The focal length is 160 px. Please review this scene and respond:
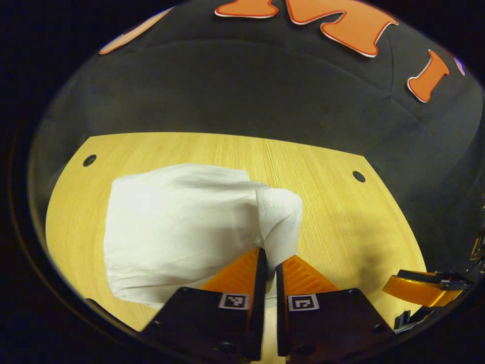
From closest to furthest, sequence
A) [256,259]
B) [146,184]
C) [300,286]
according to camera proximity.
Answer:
[300,286] → [256,259] → [146,184]

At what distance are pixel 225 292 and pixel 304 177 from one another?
1.028 feet

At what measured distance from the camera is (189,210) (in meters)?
0.217

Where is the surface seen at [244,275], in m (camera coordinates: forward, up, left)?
(0.094, -0.072, 0.001)

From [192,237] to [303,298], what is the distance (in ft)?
0.550

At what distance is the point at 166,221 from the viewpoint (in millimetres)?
208

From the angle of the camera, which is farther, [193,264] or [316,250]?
[316,250]

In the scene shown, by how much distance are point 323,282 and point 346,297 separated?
0.025m

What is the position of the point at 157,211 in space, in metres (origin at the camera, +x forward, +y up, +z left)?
(0.215, -0.049, 0.129)

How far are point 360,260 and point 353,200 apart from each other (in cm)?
16.7

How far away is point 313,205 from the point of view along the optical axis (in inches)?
11.79

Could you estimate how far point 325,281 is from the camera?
75 mm

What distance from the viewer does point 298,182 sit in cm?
32.7

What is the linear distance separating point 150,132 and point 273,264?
1.308 feet

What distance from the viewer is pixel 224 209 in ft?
0.726

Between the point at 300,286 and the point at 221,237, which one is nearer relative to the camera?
the point at 300,286

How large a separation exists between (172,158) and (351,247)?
429mm

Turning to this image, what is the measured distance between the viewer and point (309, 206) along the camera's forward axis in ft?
0.970

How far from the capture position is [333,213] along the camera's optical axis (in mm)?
293

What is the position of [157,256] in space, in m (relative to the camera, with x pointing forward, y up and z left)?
(0.174, -0.110, 0.121)

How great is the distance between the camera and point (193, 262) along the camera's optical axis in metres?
0.178

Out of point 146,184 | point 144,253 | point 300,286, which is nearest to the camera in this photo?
point 300,286

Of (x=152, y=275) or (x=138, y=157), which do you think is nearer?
(x=152, y=275)
